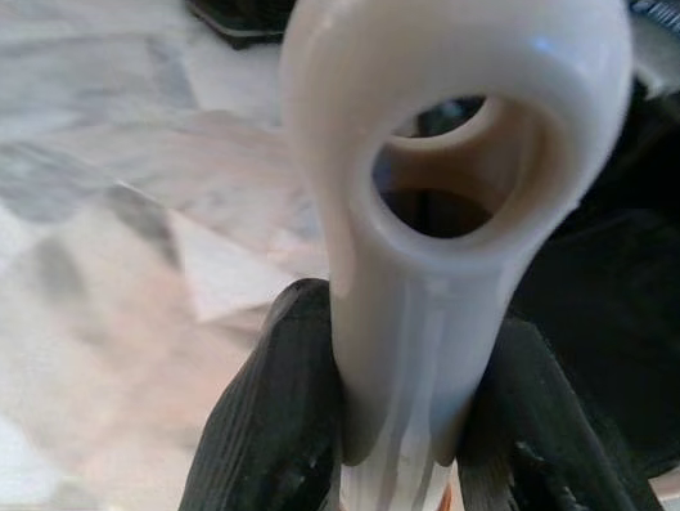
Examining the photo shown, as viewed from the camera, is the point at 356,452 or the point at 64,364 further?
the point at 64,364

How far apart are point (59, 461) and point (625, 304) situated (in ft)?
2.999

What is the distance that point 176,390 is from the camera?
2.753 ft

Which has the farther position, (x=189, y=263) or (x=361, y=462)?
(x=189, y=263)

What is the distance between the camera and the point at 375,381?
66 millimetres

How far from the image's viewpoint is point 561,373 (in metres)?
0.069

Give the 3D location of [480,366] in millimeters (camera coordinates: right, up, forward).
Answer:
(18, -14, 67)

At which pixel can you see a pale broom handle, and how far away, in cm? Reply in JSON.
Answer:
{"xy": [447, 156], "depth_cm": 6.8}

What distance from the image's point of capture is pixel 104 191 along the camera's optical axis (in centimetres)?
101.3

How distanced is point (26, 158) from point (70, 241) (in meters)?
0.211

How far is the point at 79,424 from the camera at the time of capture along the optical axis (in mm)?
791

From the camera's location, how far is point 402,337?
0.198 feet

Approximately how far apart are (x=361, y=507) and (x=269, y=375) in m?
0.043

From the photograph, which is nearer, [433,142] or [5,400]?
[433,142]

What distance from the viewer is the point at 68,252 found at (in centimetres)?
92.6

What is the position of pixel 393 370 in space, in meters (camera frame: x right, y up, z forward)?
(0.007, -0.014, 0.064)

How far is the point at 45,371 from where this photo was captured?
32.31 inches
